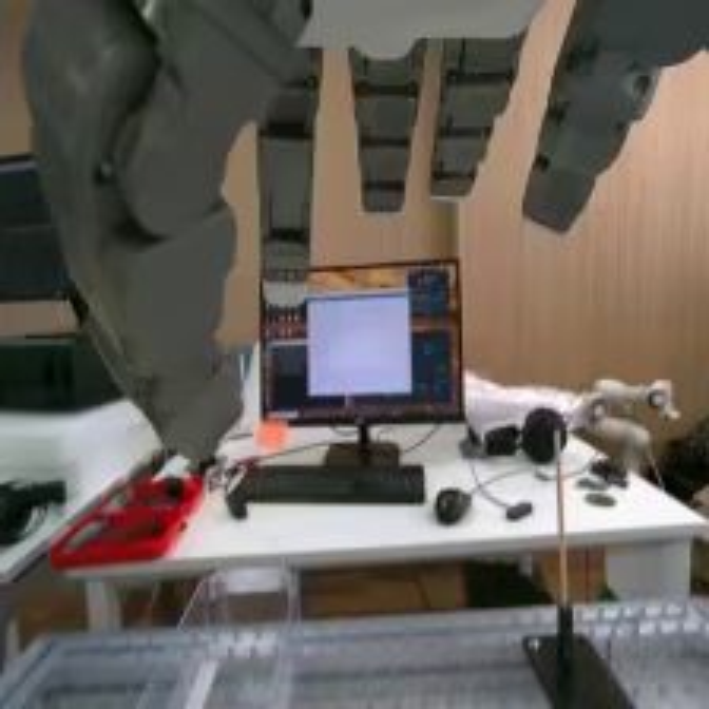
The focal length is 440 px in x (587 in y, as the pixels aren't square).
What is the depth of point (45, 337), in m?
1.126
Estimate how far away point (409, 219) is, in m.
2.729
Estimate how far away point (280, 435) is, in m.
1.119
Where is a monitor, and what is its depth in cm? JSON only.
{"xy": [365, 346], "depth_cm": 112.8}
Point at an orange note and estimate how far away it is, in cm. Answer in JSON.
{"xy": [270, 435], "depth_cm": 111.9}
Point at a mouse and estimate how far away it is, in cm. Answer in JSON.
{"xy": [451, 504], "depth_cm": 83.6}
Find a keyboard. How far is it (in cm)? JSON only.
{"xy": [270, 482], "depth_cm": 100.1}
